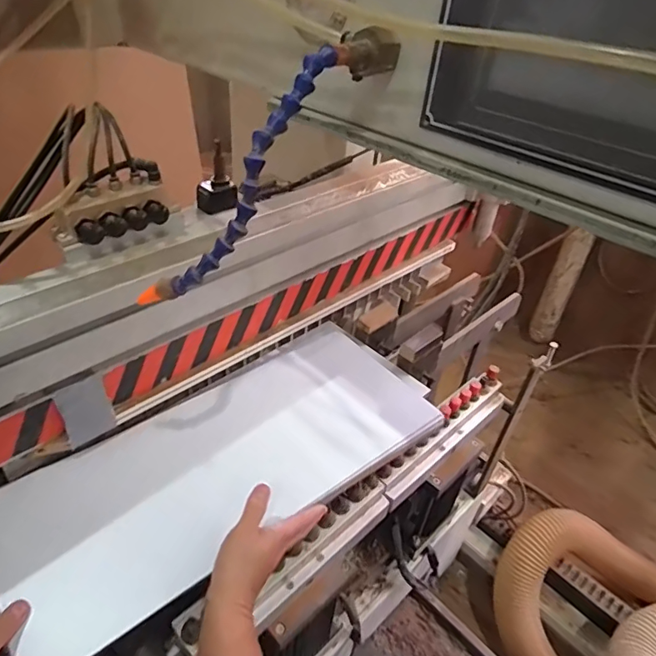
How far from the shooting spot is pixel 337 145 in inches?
48.85

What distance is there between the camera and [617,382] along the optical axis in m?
2.065

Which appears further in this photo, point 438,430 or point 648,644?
point 648,644

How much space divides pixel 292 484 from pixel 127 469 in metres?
0.190

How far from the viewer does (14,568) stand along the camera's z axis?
47.0 centimetres

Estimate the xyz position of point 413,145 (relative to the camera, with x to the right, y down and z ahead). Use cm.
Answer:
(7.1, -15.2, 40.7)

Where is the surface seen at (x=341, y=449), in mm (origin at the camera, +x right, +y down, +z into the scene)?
(16, 151, 615)

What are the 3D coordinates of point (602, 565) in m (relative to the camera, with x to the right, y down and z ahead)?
(0.841, 0.730, 1.564)

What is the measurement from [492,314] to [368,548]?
1.682 ft

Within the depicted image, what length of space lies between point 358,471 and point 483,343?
0.501m

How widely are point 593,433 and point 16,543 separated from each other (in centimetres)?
211.5

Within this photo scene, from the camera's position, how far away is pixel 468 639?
112.7cm

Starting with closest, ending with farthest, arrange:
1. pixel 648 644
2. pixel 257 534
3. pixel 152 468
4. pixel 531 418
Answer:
pixel 257 534
pixel 152 468
pixel 648 644
pixel 531 418

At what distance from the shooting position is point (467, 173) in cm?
37.3

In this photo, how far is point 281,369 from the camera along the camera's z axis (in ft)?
2.327

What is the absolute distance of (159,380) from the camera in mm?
605

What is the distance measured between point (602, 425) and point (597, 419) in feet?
0.093

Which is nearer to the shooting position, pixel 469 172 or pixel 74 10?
pixel 469 172

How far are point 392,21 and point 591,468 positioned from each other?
209.2 centimetres

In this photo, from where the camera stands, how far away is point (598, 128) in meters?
0.314

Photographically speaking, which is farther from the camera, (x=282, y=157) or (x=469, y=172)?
(x=282, y=157)

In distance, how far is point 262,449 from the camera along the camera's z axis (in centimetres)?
60.3

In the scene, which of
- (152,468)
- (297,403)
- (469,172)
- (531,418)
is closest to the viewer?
(469,172)
